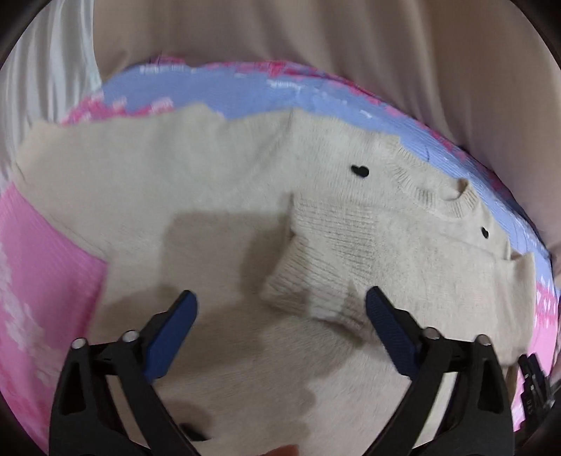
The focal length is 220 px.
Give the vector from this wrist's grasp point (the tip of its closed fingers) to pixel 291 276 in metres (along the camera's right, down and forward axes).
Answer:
(0.008, -0.006, -0.001)

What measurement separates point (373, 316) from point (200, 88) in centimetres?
32.9

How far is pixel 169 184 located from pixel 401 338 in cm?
18.0

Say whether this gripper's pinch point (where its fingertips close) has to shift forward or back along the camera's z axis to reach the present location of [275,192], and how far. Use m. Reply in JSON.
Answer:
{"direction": "forward", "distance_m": 0.037}

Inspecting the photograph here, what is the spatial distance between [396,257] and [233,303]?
134 mm

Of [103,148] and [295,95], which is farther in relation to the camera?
[295,95]

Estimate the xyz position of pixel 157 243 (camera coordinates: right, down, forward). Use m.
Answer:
(-0.084, 0.010, 0.131)

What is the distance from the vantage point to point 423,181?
21.5cm

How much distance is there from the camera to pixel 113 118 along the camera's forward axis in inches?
7.49

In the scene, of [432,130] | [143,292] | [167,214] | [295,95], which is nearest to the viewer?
[143,292]

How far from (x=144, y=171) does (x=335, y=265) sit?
173 mm

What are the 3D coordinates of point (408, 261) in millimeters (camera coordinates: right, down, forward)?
(112, 28, 162)

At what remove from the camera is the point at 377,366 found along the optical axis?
0.120 meters

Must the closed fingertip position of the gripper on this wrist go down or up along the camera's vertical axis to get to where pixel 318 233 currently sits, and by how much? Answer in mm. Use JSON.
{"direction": "up", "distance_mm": 32}

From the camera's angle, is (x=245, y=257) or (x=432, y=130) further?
(x=432, y=130)

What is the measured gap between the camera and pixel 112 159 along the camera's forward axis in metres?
0.161

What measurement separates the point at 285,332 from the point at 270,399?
46mm

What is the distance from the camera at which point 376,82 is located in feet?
1.013

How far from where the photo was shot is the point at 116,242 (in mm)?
123

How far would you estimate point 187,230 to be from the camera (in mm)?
141

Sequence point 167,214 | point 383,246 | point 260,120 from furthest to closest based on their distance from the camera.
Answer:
point 260,120
point 383,246
point 167,214

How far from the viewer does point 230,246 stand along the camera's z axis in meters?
0.143

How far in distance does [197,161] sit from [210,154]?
14 millimetres

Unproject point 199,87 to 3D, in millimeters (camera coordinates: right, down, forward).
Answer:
(-116, -204, 246)

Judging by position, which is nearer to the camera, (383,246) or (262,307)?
(262,307)

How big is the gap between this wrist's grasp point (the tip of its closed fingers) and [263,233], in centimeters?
4.0

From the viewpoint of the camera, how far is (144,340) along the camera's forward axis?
6.2 cm
